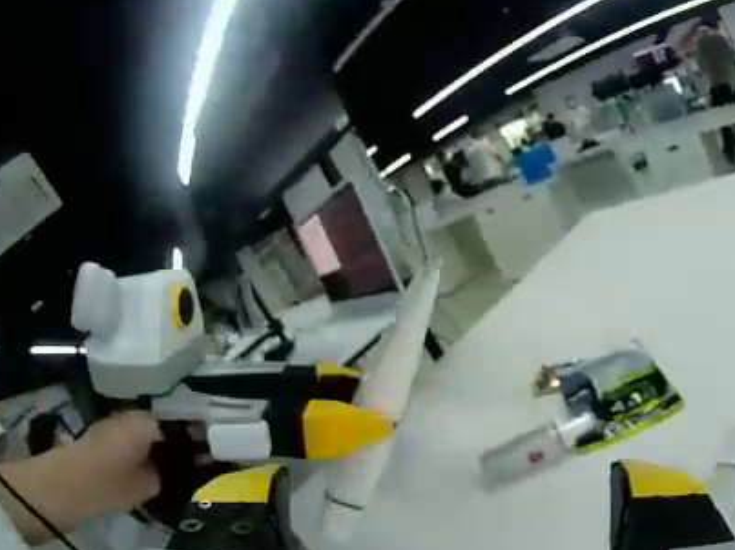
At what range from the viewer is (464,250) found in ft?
12.244

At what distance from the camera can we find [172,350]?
19.5 cm

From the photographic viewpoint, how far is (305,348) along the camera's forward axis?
0.814m

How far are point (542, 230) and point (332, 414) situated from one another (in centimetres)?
276.4

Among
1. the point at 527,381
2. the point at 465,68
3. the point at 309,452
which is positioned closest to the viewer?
the point at 309,452

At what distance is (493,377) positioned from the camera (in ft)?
1.780

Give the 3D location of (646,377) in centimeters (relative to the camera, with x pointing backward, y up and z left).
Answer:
(-32.5, -11.0, -29.5)

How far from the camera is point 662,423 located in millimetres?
260

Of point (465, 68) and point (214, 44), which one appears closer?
point (214, 44)

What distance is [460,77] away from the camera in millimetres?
4831

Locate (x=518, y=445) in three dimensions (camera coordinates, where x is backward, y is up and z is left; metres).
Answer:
(-0.325, -0.165, -0.141)

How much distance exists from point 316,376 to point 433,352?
67.8 cm

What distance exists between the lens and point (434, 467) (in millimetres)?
424

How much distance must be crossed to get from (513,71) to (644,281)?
5.686 meters

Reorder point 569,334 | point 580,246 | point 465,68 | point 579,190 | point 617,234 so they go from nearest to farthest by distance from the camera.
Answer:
point 569,334
point 617,234
point 580,246
point 579,190
point 465,68

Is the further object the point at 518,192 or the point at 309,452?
the point at 518,192

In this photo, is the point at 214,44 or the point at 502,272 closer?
the point at 214,44

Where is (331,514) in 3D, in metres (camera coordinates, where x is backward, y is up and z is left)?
(-0.201, -0.142, 0.029)

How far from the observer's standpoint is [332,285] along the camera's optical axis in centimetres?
92.3

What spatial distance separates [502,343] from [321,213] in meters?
0.456

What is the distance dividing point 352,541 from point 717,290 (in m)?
0.573

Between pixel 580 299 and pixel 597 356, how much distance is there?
204 millimetres

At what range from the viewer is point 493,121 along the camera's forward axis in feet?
17.677
